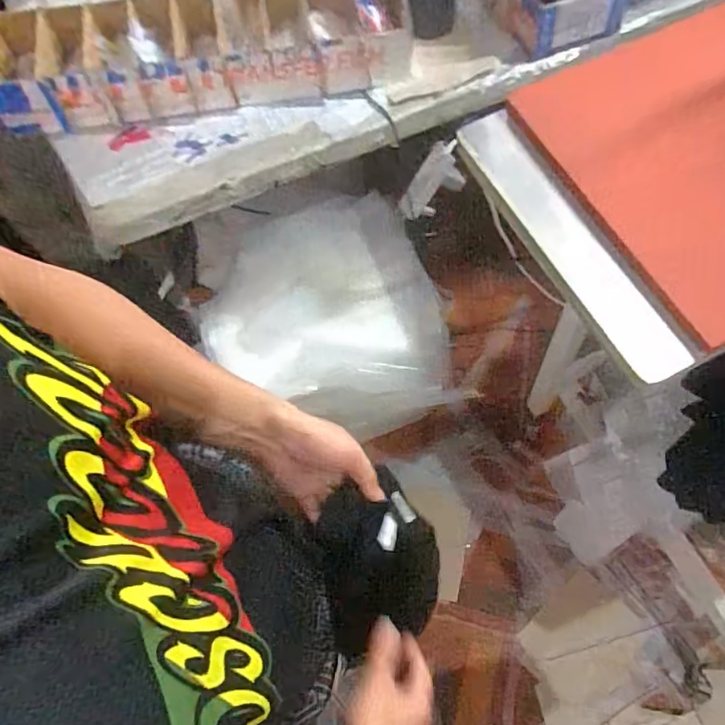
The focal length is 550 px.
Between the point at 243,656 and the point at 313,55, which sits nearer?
the point at 243,656

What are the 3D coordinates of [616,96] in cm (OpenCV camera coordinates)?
(42.1, -41.5, 96.6)

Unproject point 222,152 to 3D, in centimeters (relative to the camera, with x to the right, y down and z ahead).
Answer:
(-21.2, -31.1, 98.0)

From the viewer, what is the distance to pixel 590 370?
1.27 m

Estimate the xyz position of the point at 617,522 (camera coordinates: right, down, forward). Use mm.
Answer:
(501, 318, 993)

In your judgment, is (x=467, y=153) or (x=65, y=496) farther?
(x=467, y=153)

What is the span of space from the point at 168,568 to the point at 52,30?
106.6cm

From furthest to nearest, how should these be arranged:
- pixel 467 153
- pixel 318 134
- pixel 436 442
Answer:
pixel 436 442, pixel 318 134, pixel 467 153

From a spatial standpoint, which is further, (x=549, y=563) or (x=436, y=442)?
(x=436, y=442)

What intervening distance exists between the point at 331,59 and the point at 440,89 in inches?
7.07

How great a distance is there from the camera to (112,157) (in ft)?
3.33

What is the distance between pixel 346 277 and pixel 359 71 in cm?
50.8

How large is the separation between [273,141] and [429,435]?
2.835 feet

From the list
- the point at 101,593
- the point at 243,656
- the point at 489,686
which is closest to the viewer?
the point at 101,593

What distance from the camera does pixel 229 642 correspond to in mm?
307

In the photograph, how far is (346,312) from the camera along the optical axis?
1.40 meters

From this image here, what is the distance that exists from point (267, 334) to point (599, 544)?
86.6 cm

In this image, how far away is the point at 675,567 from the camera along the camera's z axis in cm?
124.7

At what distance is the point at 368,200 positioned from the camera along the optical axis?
134.9 cm

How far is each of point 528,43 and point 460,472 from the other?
3.096 feet

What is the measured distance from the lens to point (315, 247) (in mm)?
1420

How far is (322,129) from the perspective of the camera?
99.1 centimetres

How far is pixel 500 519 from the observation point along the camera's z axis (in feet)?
4.55
